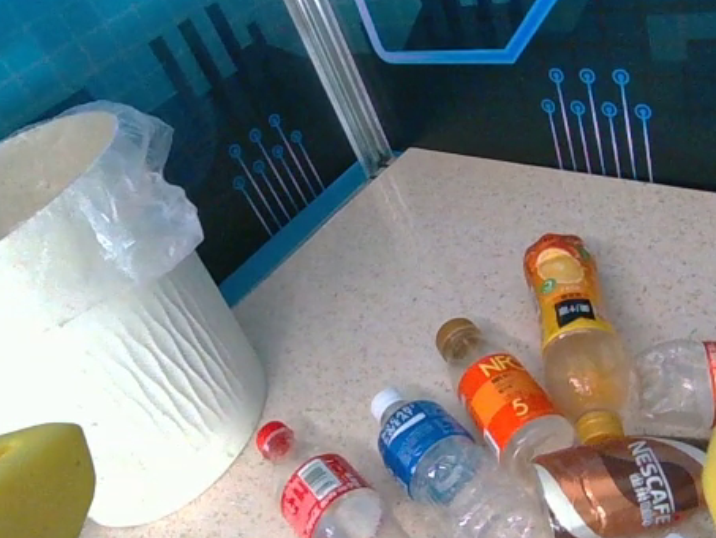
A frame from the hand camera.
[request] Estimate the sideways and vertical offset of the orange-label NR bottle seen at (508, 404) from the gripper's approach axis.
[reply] The gripper should go 84 millimeters right and 240 millimeters down.
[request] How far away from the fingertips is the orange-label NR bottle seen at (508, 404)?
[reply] The gap is 372 millimeters.
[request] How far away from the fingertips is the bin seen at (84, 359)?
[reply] The gap is 419 millimeters.
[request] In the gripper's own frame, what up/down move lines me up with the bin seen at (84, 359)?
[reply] The TCP, moving up or down in the tool frame to center on the bin seen at (84, 359), needs to go 213 millimeters down.
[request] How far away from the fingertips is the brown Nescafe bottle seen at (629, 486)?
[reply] The gap is 339 millimeters.
